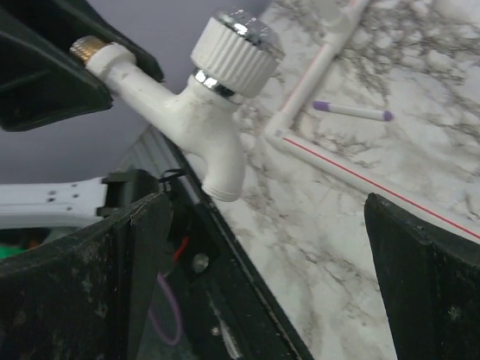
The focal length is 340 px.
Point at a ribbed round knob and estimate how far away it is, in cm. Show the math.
Position in the image: (238, 52)
Edges: (204, 29), (271, 73)
Apparent span = √((271 − 204)² + (73 − 29)²) = 80 px
Real span ≈ 3.5 cm
Depth = focal length × real span ÷ apparent span = 340 × 3.5 ÷ 80 = 14.9 cm
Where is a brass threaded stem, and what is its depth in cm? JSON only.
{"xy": [87, 46], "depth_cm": 16.5}
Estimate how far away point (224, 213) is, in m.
0.535
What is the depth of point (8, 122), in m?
0.189
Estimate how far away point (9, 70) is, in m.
0.176
